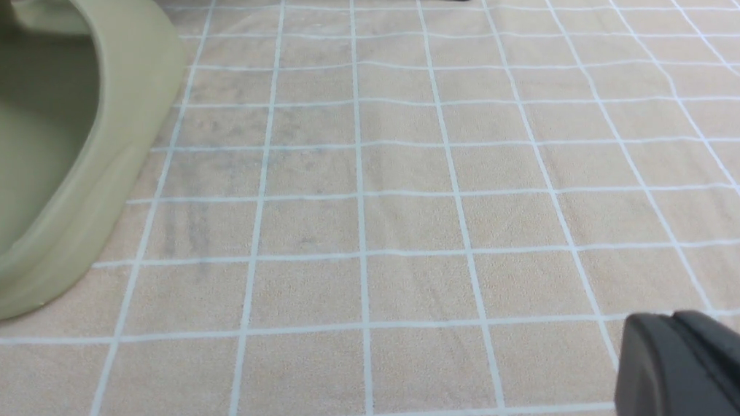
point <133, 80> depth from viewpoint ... 32.9 cm.
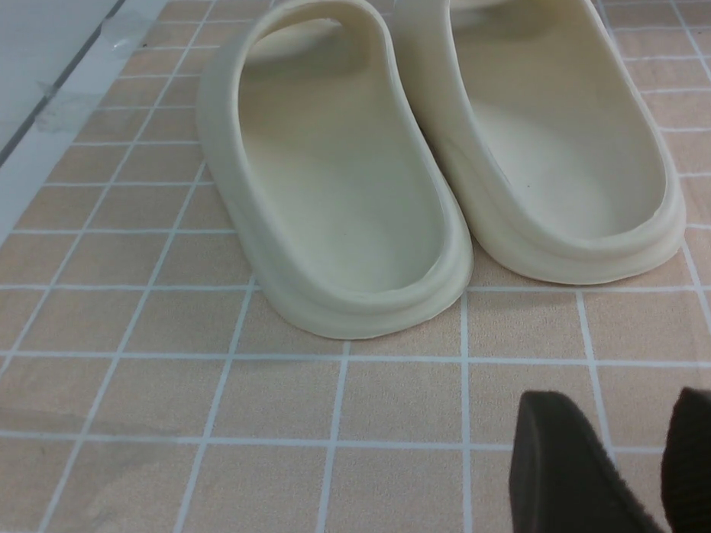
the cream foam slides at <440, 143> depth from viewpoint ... 33.9 cm.
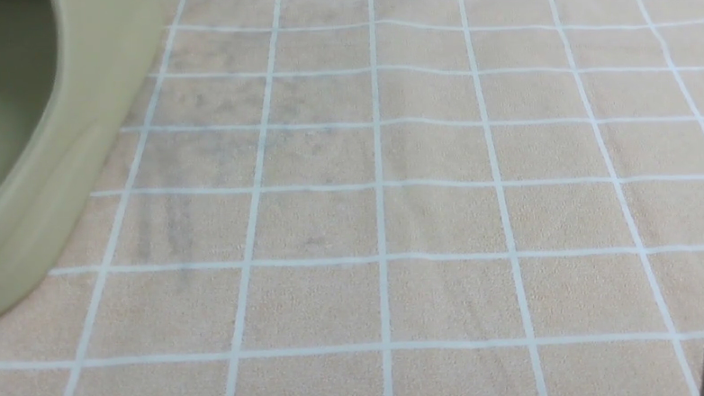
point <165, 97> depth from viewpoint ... 37.3 cm.
